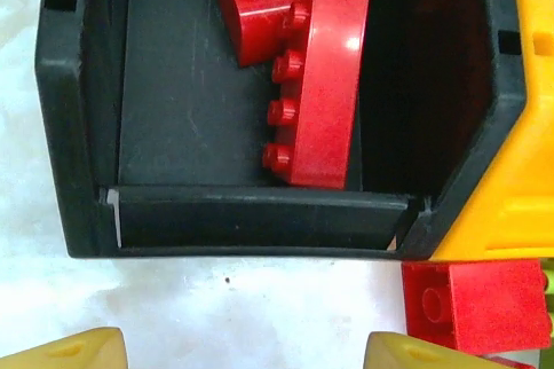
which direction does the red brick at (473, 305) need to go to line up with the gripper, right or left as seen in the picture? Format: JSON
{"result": "left"}
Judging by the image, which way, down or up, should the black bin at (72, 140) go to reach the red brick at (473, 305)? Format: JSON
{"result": "down"}
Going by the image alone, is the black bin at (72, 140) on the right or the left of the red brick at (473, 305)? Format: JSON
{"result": "left"}
